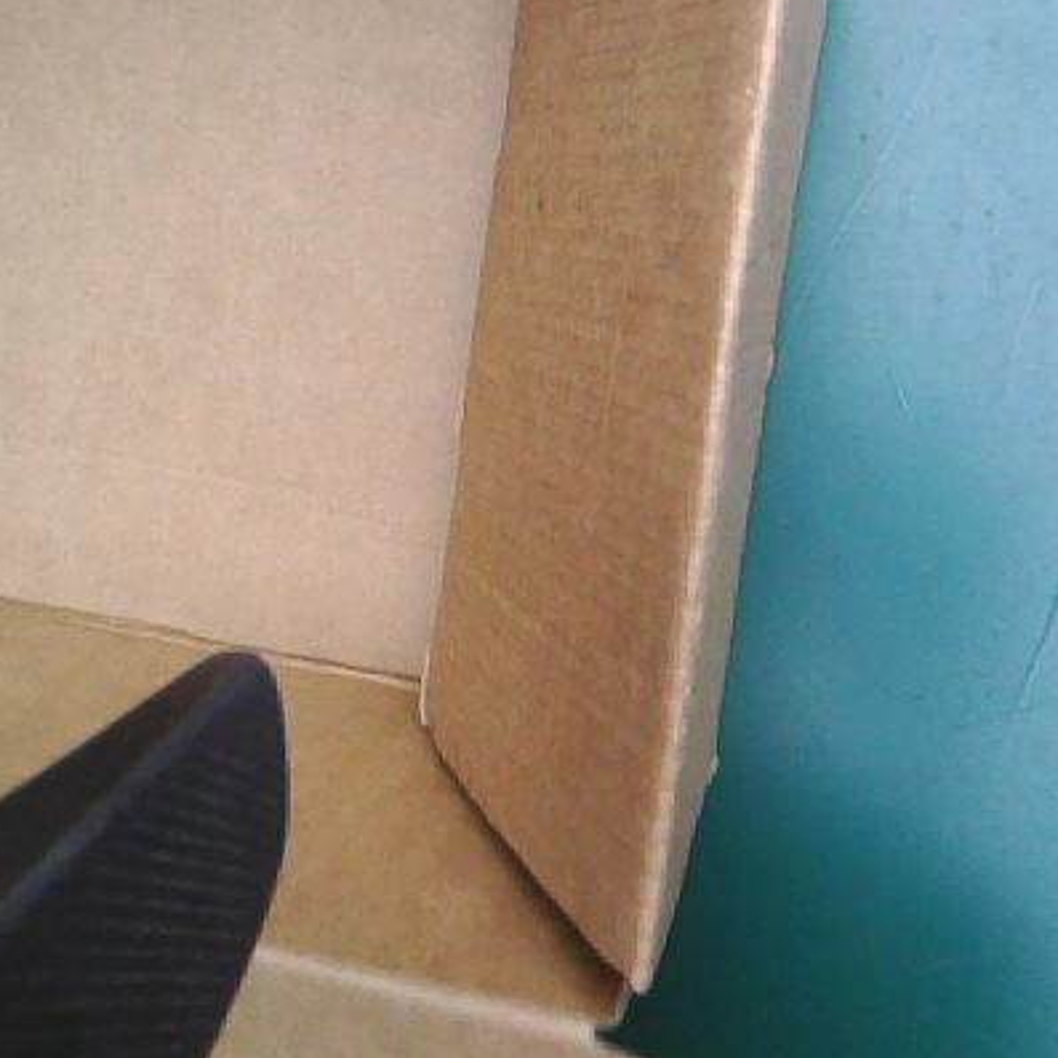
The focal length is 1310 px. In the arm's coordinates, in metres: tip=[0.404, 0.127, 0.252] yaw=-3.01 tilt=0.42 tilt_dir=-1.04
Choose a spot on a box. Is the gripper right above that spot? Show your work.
Box: at (313, 190)
Spot straight below the gripper: (812, 573)
Gap right in the picture ≈ -0.114 m
Gap up in the picture ≈ 0.084 m
Picture right, in the arm's axes = (cos(yaw), sin(yaw)) = (cos(-3.01), sin(-3.01)) = (-0.991, -0.131)
Picture up, in the arm's axes = (-sin(yaw), cos(yaw)) = (0.131, -0.991)
Move = gap right × picture right + gap up × picture up = -0.114 × (-0.991, -0.131) + 0.084 × (0.131, -0.991) = (0.124, -0.068) m
Target = tip + move = (0.404, 0.127) + (0.124, -0.068) = (0.528, 0.059) m
Length of the move = √(0.124² + (-0.068)²) = 0.141 m
Lined up (within 0.02 m)? 0.141 ≥ 0.02, so no
